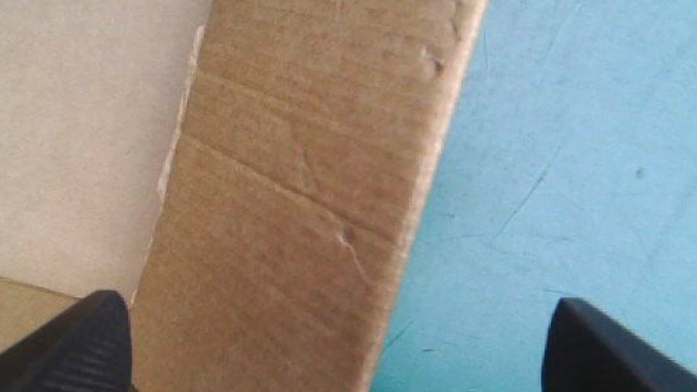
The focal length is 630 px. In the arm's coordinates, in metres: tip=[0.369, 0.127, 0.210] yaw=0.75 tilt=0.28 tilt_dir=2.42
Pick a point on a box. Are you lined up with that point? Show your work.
Box: pixel (283, 179)
Going straight down, the gripper lands at: (339, 306)
Offset right in the picture ≈ -0.015 m
Offset up in the picture ≈ 0.026 m
Picture right, in the arm's axes = (cos(yaw), sin(yaw)) = (cos(0.75), sin(0.75)) = (0.732, 0.682)
Picture up, in the arm's axes = (-sin(yaw), cos(yaw)) = (-0.682, 0.732)
Move = offset right × picture right + offset up × picture up = -0.015 × (0.732, 0.682) + 0.026 × (-0.682, 0.732) = (-0.029, 0.009) m
Goal = tip + move = (0.369, 0.127) + (-0.029, 0.009) = (0.340, 0.136) m
Distance to move = √((-0.029)² + 0.009²) = 0.030 m
Lined up (within 0.02 m)? 0.030 ≥ 0.02, so no
